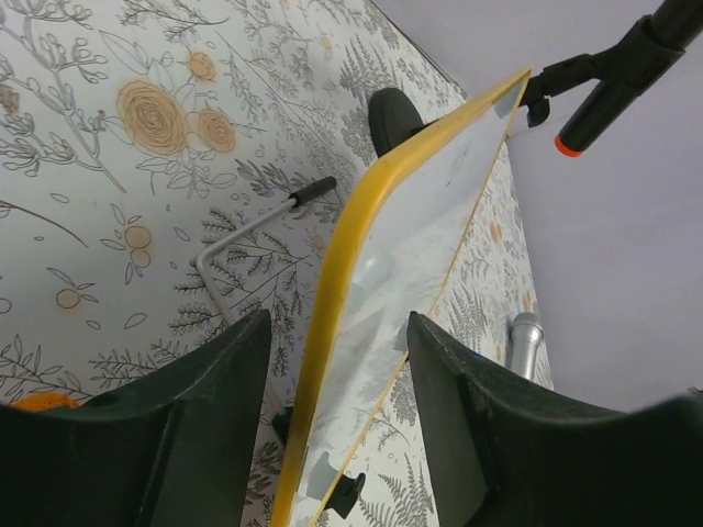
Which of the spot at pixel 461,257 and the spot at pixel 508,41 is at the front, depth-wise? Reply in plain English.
Out of the spot at pixel 461,257 and the spot at pixel 508,41, closest to the camera is the spot at pixel 461,257.
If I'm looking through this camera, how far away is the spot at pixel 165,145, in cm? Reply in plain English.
From where the picture was taken, the spot at pixel 165,145 is about 22.2 centimeters away.
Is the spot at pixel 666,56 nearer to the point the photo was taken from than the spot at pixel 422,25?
Yes.
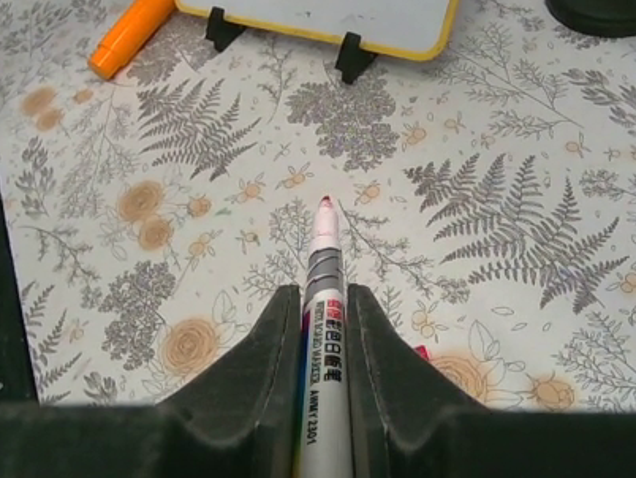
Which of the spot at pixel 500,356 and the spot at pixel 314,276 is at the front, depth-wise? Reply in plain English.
Out of the spot at pixel 500,356 and the spot at pixel 314,276, closest to the camera is the spot at pixel 314,276.
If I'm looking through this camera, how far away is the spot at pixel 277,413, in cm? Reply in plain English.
From where the picture was taken, the spot at pixel 277,413 is about 7.9 centimeters away.
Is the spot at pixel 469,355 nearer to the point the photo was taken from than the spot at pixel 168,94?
Yes.
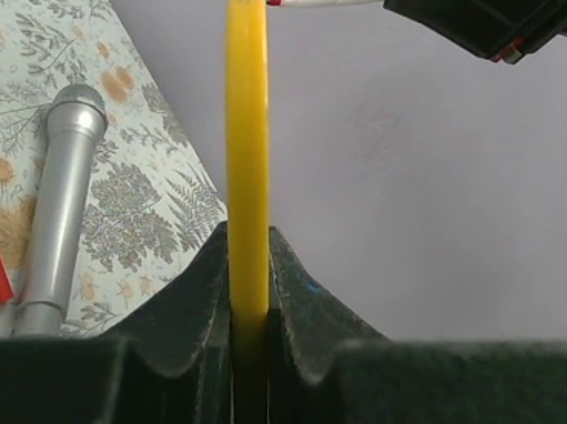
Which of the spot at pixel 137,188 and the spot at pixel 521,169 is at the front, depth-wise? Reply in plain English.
Out of the spot at pixel 137,188 and the spot at pixel 521,169, closest to the camera is the spot at pixel 137,188.
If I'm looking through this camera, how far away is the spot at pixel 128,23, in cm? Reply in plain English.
From where the picture was taken, the spot at pixel 128,23 is about 75.4 centimeters away.
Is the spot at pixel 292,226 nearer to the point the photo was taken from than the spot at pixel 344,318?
No.
